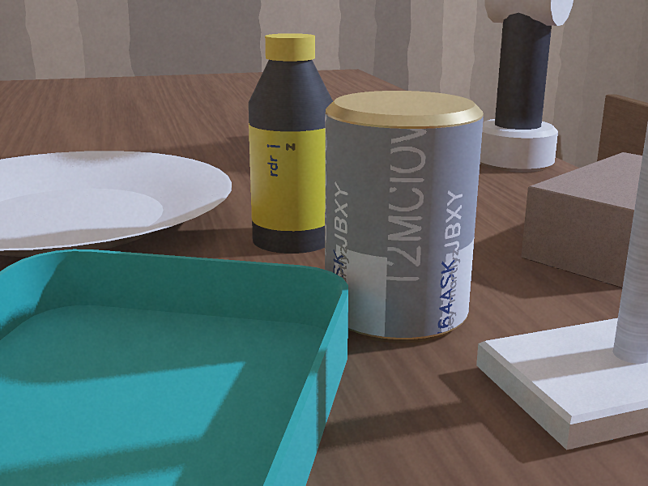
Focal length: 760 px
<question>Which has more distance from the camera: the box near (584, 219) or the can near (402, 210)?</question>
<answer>The box.</answer>
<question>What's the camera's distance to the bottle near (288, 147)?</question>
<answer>0.454 m.</answer>
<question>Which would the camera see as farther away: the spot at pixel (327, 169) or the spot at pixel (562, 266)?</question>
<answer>The spot at pixel (562, 266).</answer>
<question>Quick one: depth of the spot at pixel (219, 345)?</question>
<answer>0.358 m.</answer>
